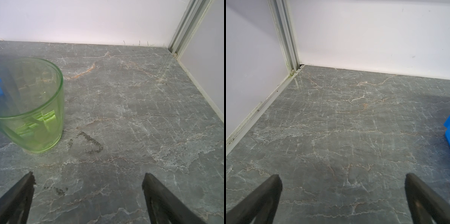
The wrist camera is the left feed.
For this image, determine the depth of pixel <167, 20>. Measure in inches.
~15.7 inches
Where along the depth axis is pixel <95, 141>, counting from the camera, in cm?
~18.8 centimeters
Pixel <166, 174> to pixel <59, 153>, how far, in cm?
~14.2 centimeters
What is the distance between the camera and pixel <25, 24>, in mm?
~329 millimeters
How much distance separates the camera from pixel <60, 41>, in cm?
~38.0 centimeters
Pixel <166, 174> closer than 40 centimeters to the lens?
Yep
